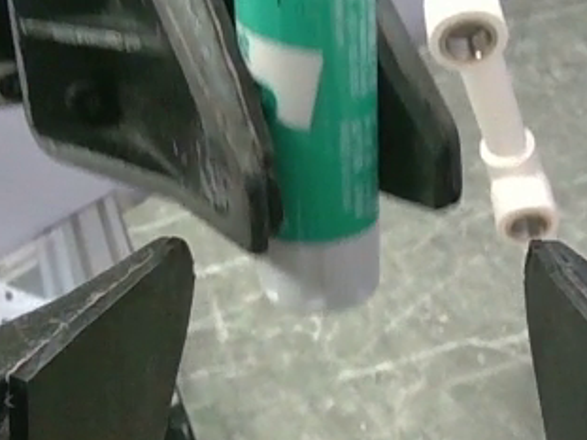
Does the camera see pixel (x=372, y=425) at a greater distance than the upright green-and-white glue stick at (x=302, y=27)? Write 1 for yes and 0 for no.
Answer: 1
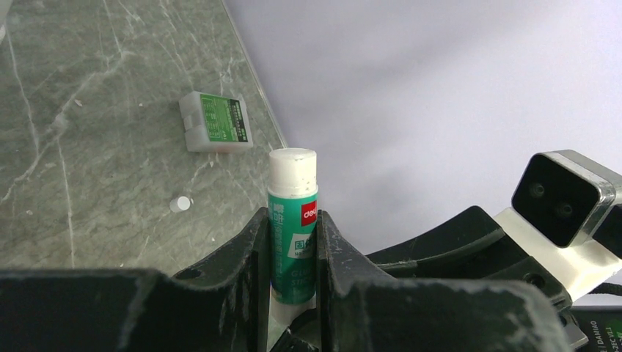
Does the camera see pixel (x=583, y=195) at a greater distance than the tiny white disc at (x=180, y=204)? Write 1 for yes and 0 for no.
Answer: 0
